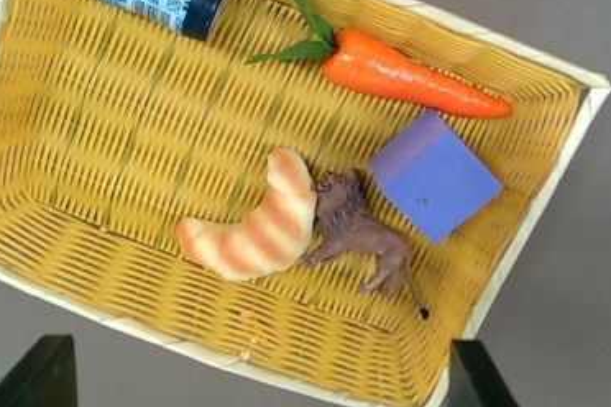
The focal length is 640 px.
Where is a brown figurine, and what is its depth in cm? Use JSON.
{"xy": [349, 227], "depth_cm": 47.2}
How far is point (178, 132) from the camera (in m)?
0.483
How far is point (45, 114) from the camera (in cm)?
47.9
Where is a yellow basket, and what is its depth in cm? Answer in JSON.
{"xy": [112, 127], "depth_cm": 48.2}
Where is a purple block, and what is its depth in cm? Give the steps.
Location: (429, 173)
Edges: (397, 137), (467, 217)
Apparent size = √((467 − 397)² + (217 − 137)²) = 106 px
Actual size ≈ 7.6 cm
Depth = focal length × actual size ÷ apparent size = 640 × 7.6 ÷ 106 = 45.9 cm
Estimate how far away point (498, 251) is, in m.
0.451
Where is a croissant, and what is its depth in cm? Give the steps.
Location: (258, 246)
Edges: (204, 267), (313, 185)
Apparent size = √((313 − 204)² + (267 − 185)²) = 136 px
Actual size ≈ 10.3 cm
Depth = focal length × actual size ÷ apparent size = 640 × 10.3 ÷ 136 = 48.5 cm
